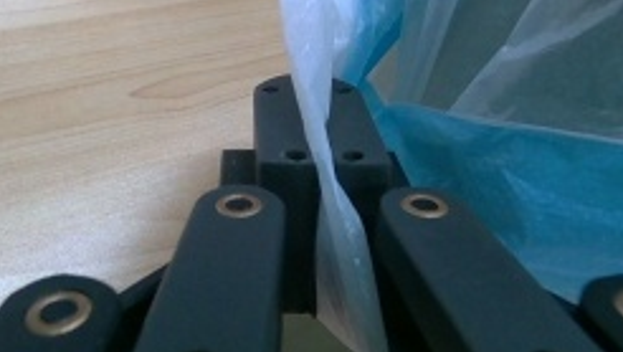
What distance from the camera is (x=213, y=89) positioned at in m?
0.264

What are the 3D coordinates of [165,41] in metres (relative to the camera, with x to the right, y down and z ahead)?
(-0.072, -0.067, 0.264)

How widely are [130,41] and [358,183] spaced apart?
0.657 feet

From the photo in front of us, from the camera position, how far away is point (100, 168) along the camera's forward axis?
217 millimetres

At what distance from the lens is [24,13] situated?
0.234 m

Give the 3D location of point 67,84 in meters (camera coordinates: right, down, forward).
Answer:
(-0.106, -0.039, 0.228)

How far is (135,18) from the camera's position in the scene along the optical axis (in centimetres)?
26.2

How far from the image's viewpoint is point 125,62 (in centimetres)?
24.7

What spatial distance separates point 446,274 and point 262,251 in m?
0.022

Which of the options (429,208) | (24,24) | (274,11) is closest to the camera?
(429,208)

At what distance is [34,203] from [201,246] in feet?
0.522

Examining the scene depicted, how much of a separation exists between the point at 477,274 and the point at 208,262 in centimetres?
3.1

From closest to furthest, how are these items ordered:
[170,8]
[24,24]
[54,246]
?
[54,246], [24,24], [170,8]

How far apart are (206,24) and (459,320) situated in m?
0.252

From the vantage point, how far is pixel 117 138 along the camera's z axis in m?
0.227

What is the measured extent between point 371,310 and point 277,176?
25mm

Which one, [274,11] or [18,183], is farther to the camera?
[274,11]

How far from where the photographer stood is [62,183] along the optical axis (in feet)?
0.678

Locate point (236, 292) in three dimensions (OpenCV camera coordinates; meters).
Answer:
(-0.008, 0.013, 0.062)

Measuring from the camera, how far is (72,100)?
225 mm

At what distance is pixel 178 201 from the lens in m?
0.227
